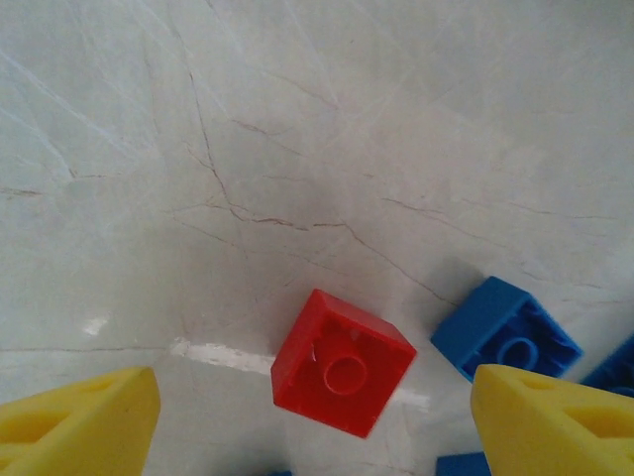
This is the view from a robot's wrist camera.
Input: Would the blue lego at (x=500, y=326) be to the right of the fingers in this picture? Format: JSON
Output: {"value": true}
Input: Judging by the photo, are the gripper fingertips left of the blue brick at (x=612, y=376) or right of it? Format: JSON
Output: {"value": "left"}
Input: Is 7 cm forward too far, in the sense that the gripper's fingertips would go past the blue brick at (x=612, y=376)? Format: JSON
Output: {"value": true}
